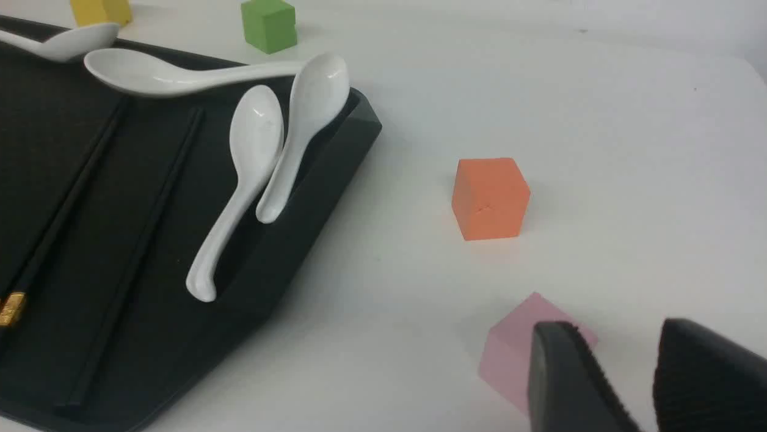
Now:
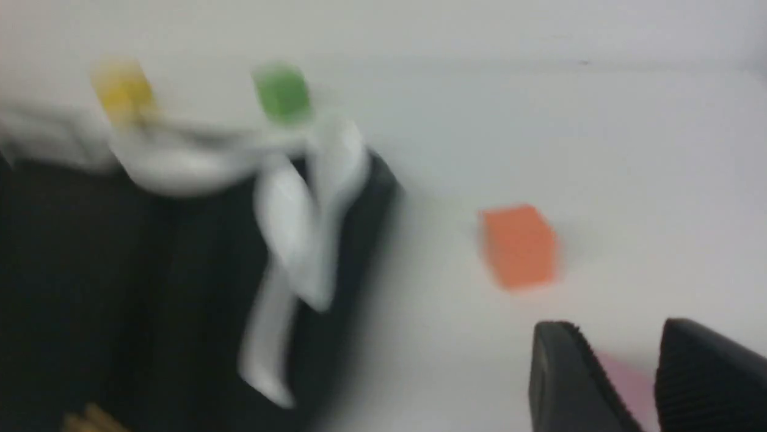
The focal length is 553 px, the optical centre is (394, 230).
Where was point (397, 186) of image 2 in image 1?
[380, 125]
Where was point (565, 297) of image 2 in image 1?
[530, 254]
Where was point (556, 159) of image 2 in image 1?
[537, 123]
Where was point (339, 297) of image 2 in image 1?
[306, 226]
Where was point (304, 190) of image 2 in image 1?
[281, 117]
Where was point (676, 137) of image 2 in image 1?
[657, 117]
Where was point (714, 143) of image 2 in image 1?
[692, 128]
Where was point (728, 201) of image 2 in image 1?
[697, 183]
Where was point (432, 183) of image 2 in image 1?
[411, 131]
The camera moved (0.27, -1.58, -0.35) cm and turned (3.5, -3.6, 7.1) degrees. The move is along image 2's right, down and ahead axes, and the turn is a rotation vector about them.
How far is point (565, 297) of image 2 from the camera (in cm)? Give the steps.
Match in image 1: (530, 254)
Lens distortion: small
Corrected for the turn = (530, 254) rotated by (-3.5, 3.6, -7.1) degrees = (572, 269)
Shift in y = 269 - 297 = -28 px
Pixels from centre = 269 - 230 = 39 px
Depth = (focal length × move down - pixels from centre × move ahead) / shift = (553 × (-1.58) - 39 × (-0.35)) / (-28) = (-873.74 - (-13.65)) / (-28) = -860.09 / (-28) = 30.7 cm
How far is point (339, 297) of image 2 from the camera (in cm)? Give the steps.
Match in image 1: (306, 226)
Lens distortion: small
Corrected for the turn = (306, 226) rotated by (-3.5, 3.6, -7.1) degrees = (343, 268)
Shift in y = 268 - 297 = -29 px
Pixels from centre = 268 - 230 = 38 px
Depth = (focal length × move down - pixels from centre × move ahead) / shift = (553 × (-1.58) - 38 × (-0.35)) / (-29) = (-873.74 - (-13.3)) / (-29) = -860.44 / (-29) = 29.7 cm
